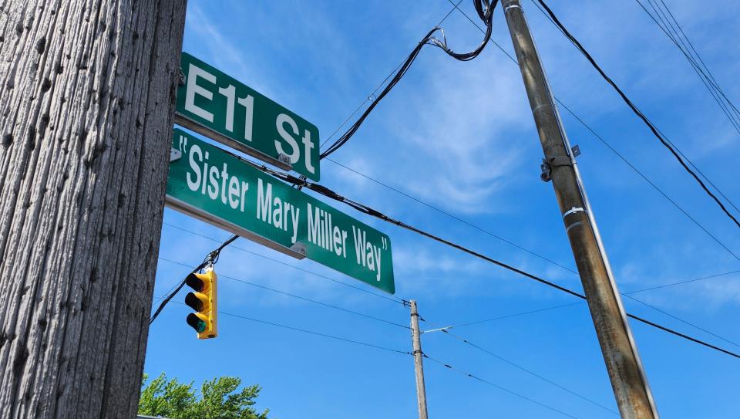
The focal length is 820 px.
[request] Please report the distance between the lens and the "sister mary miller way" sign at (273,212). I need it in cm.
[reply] 309.2
